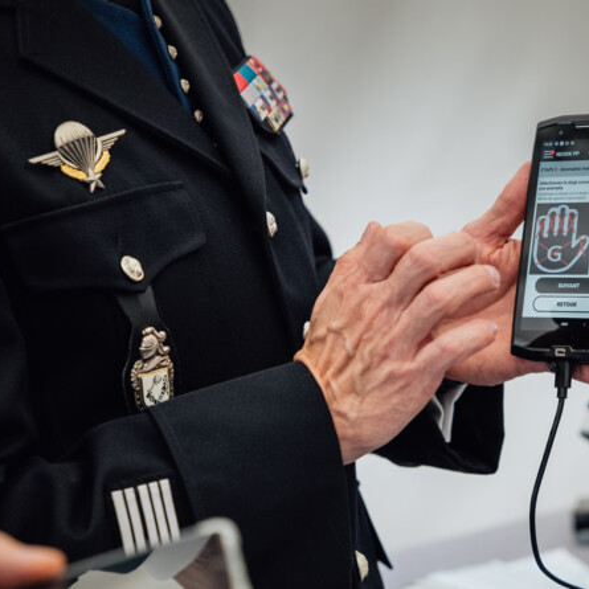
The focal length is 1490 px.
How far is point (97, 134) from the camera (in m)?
0.932
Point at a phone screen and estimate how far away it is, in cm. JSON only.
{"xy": [577, 236], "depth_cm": 95.8}
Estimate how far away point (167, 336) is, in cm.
91.6
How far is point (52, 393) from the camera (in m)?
0.904
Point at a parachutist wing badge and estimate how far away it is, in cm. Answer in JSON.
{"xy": [80, 152], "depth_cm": 91.4}
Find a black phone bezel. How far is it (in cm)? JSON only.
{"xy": [583, 330], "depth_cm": 94.5}
